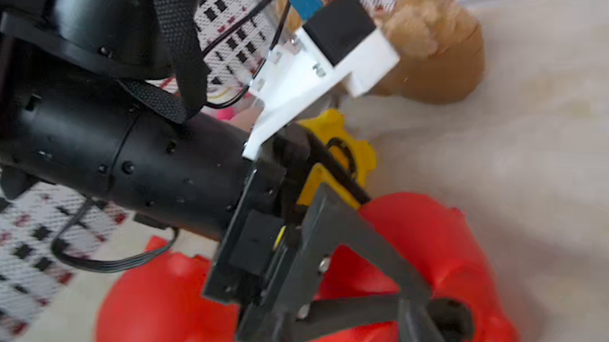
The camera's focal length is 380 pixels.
What's the spacing between the jaw tips and the glossy red piggy bank at (163, 333)? [inches] No need to be exact. Just the number.
9
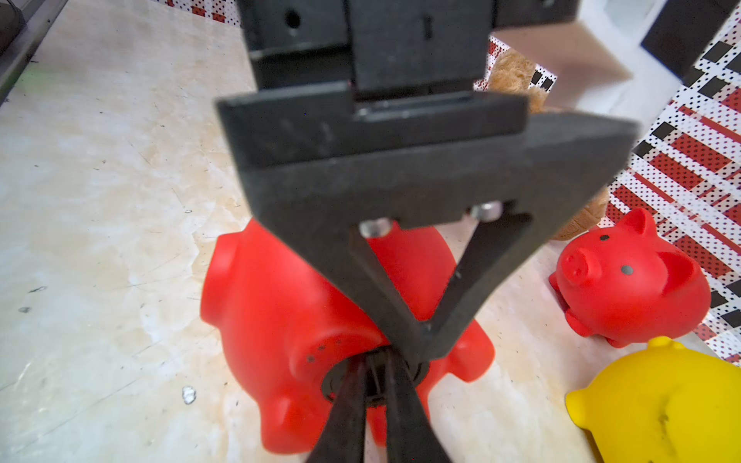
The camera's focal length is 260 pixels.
What's the spacing between the jaw tips and the red piggy bank at (631, 288)? [inches] No need to be exact. Just the number.
10
